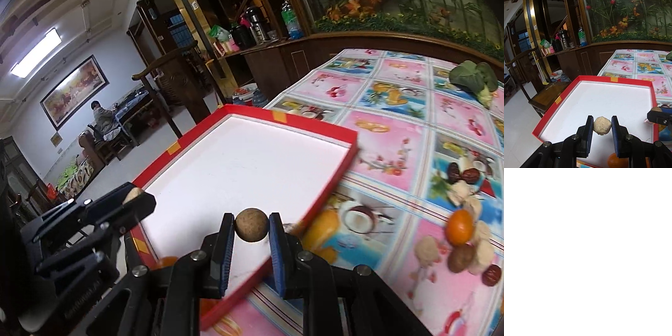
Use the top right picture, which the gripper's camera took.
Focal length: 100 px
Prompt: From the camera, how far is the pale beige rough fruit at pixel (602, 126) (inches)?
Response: 4.6

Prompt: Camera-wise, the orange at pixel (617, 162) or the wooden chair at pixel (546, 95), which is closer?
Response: orange

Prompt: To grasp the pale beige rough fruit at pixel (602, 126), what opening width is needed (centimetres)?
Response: 2.3

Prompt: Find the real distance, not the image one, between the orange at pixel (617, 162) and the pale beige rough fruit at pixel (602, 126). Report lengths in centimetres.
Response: 6.7

